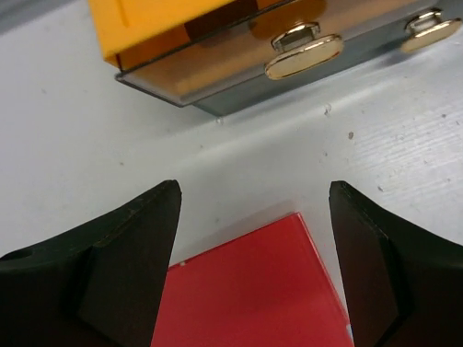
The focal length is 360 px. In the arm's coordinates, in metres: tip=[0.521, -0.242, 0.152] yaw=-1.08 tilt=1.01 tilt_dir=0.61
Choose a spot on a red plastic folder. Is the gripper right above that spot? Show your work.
Red plastic folder: at (253, 300)
Going straight down, the gripper lands at: (296, 188)
Gap right in the picture ≈ -0.033 m
Gap up in the picture ≈ -0.087 m
Picture right, in the arm's axes = (cos(yaw), sin(yaw)) = (cos(-1.08), sin(-1.08)) = (0.471, -0.882)
Picture up, in the arm's axes = (-sin(yaw), cos(yaw)) = (0.882, 0.471)
Move = gap right × picture right + gap up × picture up = -0.033 × (0.471, -0.882) + (-0.087) × (0.882, 0.471) = (-0.092, -0.012) m
New position = tip + move = (0.521, -0.242) + (-0.092, -0.012) = (0.429, -0.254) m
Length of the move = √((-0.092)² + (-0.012)²) = 0.093 m
Lined up (within 0.02 m)? 0.093 ≥ 0.02, so no
